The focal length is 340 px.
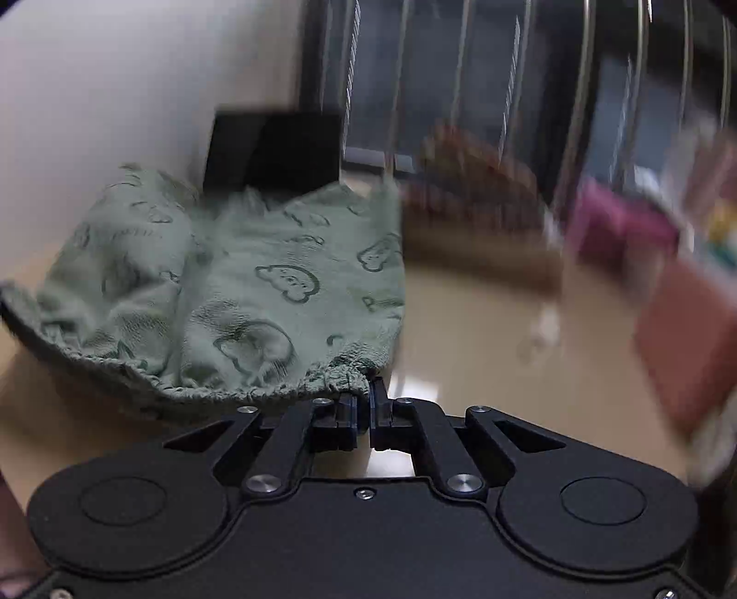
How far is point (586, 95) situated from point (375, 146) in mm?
517

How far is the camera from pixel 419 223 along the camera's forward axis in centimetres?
45.2

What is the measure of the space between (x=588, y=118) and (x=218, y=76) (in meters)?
0.86

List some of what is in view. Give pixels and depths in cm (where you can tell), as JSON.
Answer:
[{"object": "tan table", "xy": [484, 332], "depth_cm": 31.3}, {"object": "green shorts", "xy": [240, 286]}, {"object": "black box", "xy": [277, 152], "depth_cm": 65.5}]

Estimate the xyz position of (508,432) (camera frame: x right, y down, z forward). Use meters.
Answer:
(0.036, 0.033, 0.077)

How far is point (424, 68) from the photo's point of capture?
0.64m

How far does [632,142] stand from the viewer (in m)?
0.52

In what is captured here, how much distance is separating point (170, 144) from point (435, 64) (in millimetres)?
601

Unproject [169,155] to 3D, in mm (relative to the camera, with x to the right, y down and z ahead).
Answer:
(-413, -307, 609)

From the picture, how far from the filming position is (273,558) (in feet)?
0.12

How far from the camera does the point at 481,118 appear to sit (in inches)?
26.37

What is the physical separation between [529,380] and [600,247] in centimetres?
43.1

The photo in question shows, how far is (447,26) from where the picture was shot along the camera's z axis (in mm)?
571

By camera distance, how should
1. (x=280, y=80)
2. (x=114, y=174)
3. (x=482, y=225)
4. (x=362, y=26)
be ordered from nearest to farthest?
(x=482, y=225) < (x=114, y=174) < (x=362, y=26) < (x=280, y=80)

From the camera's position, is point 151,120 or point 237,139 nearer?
point 151,120

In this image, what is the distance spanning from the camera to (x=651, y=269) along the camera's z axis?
396 millimetres

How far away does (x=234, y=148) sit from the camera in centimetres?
65.9

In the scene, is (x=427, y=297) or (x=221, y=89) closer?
(x=427, y=297)
